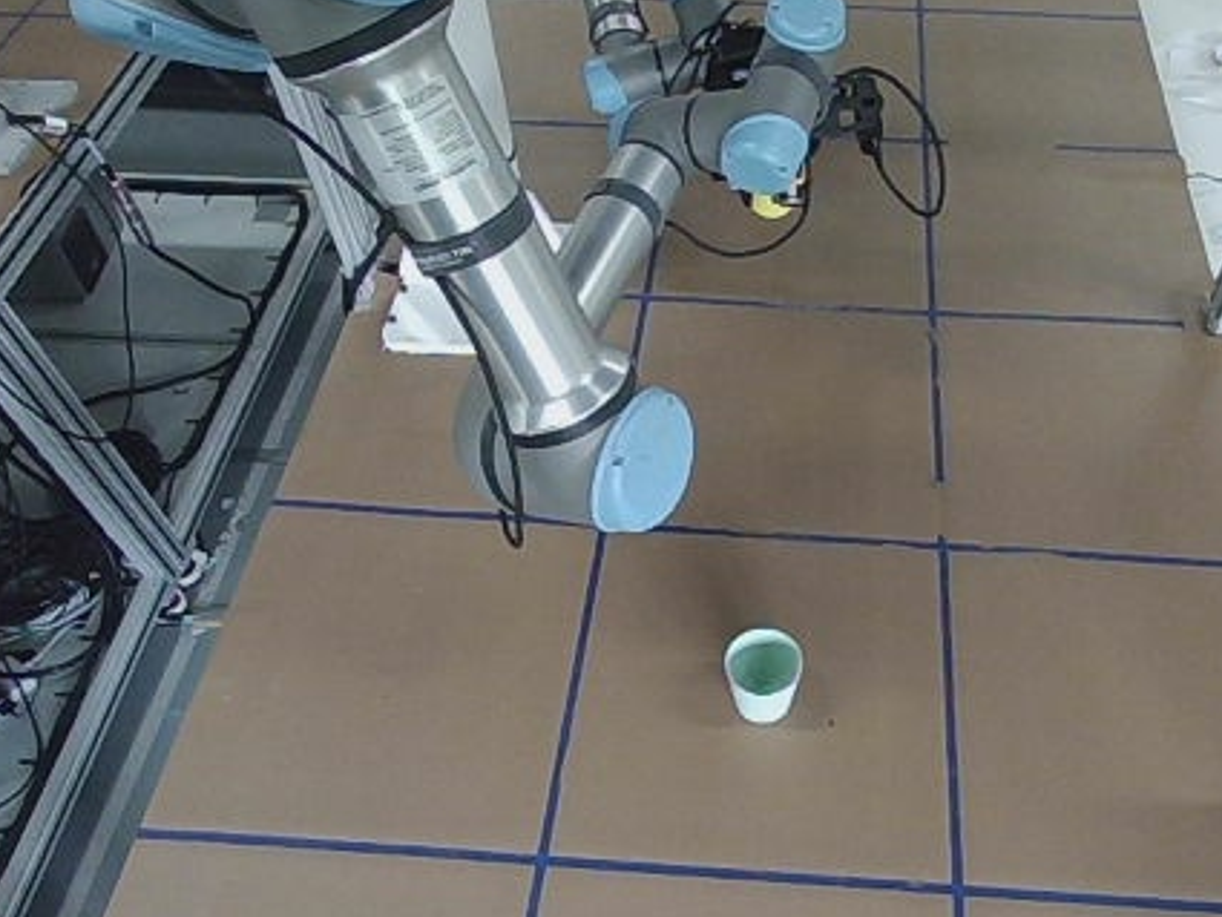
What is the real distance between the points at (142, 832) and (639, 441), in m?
0.653
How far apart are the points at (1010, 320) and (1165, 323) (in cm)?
21.0
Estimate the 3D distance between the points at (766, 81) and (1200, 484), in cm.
70.7
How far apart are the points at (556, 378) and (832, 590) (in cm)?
50.3
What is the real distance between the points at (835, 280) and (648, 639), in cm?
64.0
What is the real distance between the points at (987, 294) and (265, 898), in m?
1.161
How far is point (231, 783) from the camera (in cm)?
106.4
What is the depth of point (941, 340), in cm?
143.8
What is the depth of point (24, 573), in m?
1.998
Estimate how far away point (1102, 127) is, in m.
1.713
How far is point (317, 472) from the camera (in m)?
1.297
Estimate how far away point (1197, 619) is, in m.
1.178
